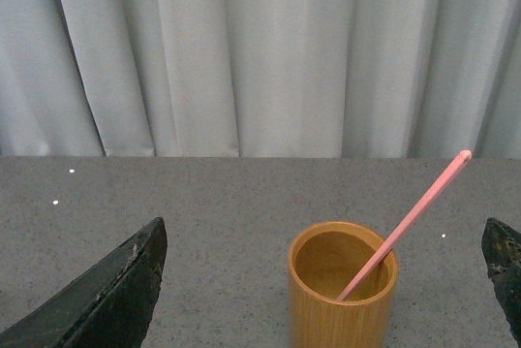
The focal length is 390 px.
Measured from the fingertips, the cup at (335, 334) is 0.20 meters away.
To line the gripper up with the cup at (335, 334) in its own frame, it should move 0.03 meters to the right and 0.18 meters down.
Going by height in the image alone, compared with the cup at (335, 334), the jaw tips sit higher.
